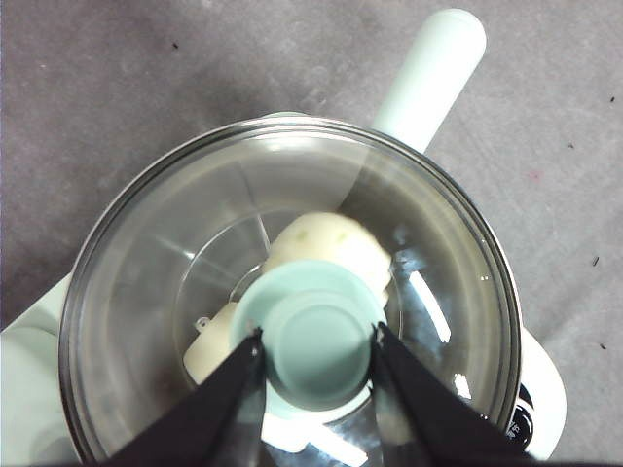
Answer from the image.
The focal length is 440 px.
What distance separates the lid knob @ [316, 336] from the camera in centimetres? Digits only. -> 11.0
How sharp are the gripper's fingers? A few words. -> Blurry and out of focus
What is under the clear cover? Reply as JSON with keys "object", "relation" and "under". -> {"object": "pale cream-coloured items", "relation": "under", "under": "clear glass lid"}
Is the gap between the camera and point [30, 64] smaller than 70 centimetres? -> Yes.
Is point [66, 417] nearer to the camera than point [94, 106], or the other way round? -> point [66, 417]
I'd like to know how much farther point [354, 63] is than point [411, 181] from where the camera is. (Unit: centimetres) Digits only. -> 14.9
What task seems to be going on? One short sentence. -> The gripper seems to be lifting or placing the glass lid of a pot.
